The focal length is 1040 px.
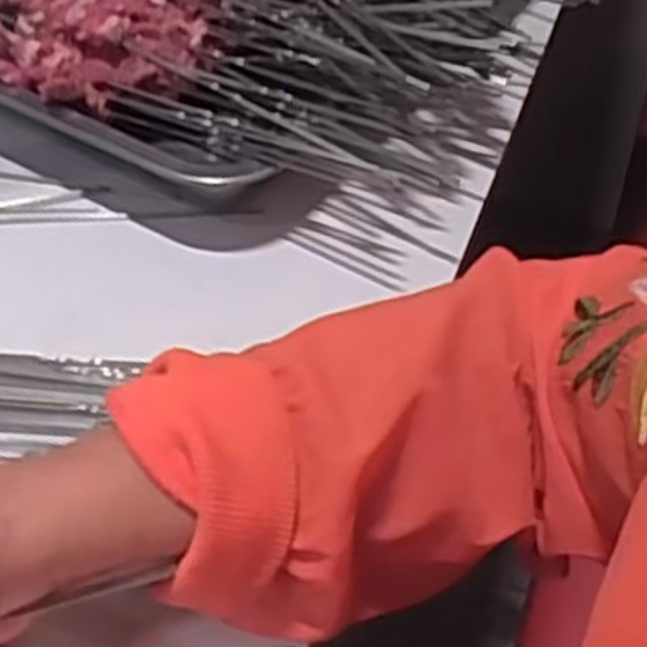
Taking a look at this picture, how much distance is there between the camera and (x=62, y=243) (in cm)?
51.0

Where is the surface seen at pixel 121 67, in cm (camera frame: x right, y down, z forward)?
(-10.6, -13.4, 53.5)

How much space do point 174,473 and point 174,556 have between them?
0.028 meters

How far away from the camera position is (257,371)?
35.3 cm

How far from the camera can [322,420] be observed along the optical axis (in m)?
0.336

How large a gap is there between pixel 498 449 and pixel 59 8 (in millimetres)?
356

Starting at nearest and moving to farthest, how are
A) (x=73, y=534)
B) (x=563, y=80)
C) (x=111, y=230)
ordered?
(x=73, y=534) < (x=111, y=230) < (x=563, y=80)

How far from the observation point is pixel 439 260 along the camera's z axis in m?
0.498

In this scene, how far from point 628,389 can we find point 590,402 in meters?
0.020

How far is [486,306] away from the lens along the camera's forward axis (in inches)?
14.35

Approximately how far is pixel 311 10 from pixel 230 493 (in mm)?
312

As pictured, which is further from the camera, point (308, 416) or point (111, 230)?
point (111, 230)

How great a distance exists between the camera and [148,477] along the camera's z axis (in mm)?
316

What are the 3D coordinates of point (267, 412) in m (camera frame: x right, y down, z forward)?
(-0.018, 0.028, 0.338)

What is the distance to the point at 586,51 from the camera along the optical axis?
1.111 m

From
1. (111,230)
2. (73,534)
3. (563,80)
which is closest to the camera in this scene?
(73,534)

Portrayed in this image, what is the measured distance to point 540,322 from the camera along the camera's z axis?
36.8cm

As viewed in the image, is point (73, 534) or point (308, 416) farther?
point (308, 416)

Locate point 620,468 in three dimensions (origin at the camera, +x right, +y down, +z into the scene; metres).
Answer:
(0.092, 0.045, 0.323)

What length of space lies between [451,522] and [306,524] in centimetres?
5.4

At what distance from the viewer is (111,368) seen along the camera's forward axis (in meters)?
0.441

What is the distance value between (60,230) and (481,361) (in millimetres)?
247

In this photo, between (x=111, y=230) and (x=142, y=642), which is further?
(x=111, y=230)
